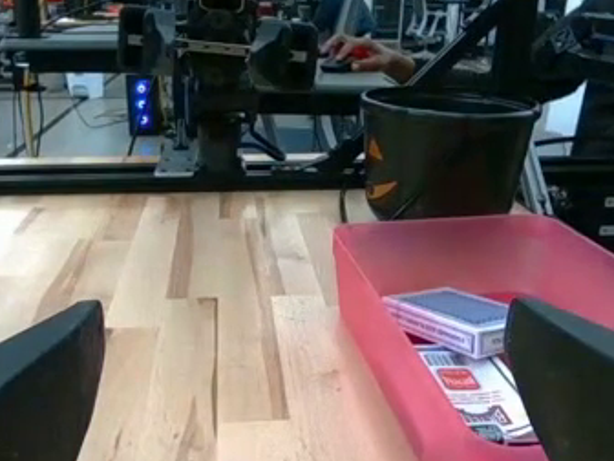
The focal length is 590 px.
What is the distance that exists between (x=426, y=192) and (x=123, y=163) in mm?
410

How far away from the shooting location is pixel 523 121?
22.18 inches

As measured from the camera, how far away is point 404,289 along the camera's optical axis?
48.8 centimetres

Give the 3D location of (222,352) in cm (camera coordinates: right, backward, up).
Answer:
(-6.1, -42.0, -8.6)

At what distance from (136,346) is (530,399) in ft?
1.179

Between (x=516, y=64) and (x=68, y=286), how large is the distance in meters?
0.581

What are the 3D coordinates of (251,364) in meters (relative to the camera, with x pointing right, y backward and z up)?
(-0.039, -0.407, -0.092)

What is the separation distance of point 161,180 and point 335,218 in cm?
22.8

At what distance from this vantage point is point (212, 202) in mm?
705

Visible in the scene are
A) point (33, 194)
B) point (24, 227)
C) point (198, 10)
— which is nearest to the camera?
point (198, 10)

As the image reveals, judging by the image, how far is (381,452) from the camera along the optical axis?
1.103 feet

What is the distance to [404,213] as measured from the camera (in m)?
0.597

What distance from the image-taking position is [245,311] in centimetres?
47.3

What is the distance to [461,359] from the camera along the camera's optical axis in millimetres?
384

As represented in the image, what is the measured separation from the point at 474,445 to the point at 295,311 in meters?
0.235

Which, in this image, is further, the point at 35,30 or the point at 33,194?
the point at 35,30

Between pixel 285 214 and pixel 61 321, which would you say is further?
pixel 285 214

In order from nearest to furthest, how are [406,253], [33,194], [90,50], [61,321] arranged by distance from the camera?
1. [61,321]
2. [406,253]
3. [33,194]
4. [90,50]

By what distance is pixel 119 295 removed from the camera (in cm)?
49.0

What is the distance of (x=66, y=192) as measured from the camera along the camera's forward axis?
0.718 meters

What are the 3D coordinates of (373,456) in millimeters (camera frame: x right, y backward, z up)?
(36, -334, -125)

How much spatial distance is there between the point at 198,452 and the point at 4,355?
0.272 meters

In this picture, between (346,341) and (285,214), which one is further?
(285,214)
